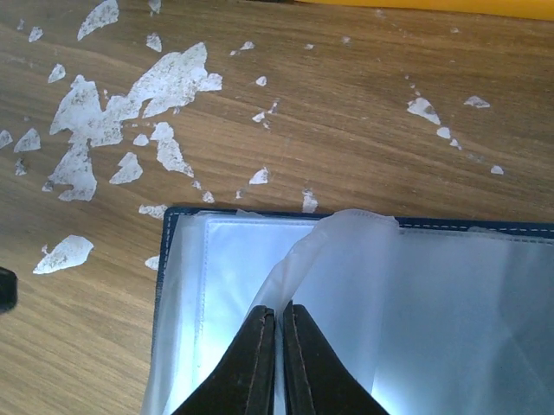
Which is closer: the surface at (80, 230), the surface at (319, 203)? The surface at (319, 203) is in front.
Please tell me the depth of the surface at (157, 14) as seen from the camera. I need it in centimetres. Roughly 16.1 cm from the viewpoint.
How far away does the surface at (152, 383) sit from the point where this was shot? I need it in centimetres. Depth: 14.8 cm.
I'd like the distance from the camera to the surface at (493, 339). I need it in centimetres. Close to 11.5 cm.
What's the depth to the surface at (86, 80)? I need it in centimetres. It's about 16.8 cm away.
Tell me the distance between the surface at (288, 342) and the surface at (493, 339). I need it in centimetres. Just about 8.4 cm.
Estimate the distance between the camera and the surface at (288, 342). I need it in centimetres. The surface at (288, 342) sits about 7.4 cm away.
